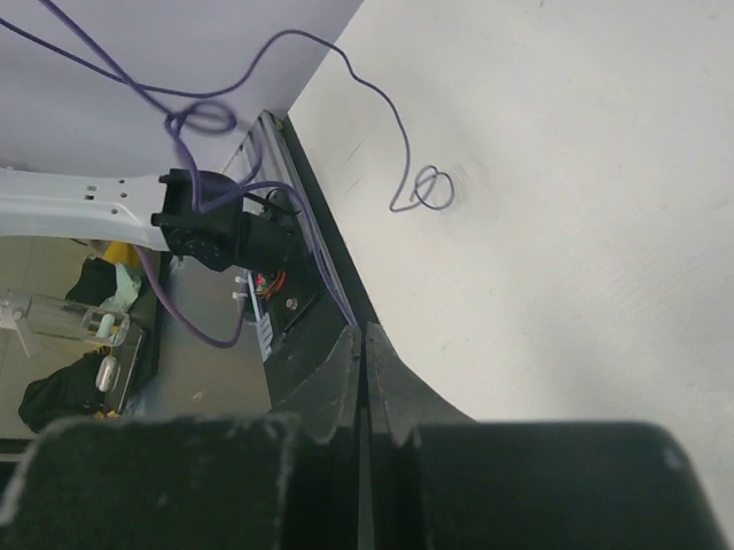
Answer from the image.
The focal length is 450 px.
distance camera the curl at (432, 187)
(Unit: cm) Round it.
~39 cm.
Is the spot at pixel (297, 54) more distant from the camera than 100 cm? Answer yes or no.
No.
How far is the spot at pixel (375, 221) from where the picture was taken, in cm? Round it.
~44 cm.
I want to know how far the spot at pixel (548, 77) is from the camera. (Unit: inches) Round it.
~13 in.
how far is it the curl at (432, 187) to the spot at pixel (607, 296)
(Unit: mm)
~181 mm.
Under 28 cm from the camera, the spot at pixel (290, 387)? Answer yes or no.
No.
